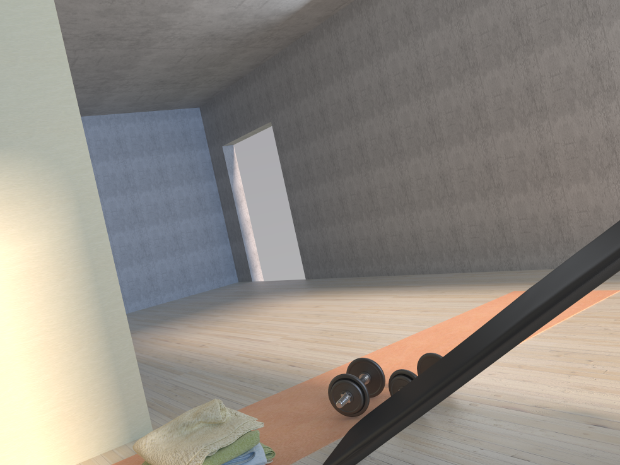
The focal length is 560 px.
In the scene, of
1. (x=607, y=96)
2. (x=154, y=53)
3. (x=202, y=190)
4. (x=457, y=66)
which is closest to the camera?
(x=607, y=96)

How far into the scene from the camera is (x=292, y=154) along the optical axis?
6852mm

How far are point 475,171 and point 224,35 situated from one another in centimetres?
286

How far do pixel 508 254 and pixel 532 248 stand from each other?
0.76ft

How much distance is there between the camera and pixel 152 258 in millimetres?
7985

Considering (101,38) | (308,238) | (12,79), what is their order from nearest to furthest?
(12,79), (101,38), (308,238)

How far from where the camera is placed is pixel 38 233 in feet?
7.80

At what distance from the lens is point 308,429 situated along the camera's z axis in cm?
220

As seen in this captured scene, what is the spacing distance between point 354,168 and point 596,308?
131 inches

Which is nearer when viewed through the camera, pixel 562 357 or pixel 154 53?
pixel 562 357

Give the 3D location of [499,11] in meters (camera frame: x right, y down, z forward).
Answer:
(1.44, -1.68, 4.26)

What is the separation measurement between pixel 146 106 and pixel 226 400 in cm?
595

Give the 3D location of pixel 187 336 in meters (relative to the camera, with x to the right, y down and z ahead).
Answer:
(-1.07, 0.91, 4.88)

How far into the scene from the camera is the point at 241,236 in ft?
27.3

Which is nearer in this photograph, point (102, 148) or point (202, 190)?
point (102, 148)

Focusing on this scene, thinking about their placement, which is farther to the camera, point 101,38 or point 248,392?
point 101,38

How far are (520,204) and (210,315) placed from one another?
3.22m

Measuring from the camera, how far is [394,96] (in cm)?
530

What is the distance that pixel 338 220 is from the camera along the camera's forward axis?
251 inches

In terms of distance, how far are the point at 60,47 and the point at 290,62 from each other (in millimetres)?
4271

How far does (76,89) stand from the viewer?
251 inches

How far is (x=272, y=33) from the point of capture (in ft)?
19.5

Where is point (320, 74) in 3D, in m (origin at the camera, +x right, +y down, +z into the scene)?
(0.11, -1.74, 6.12)
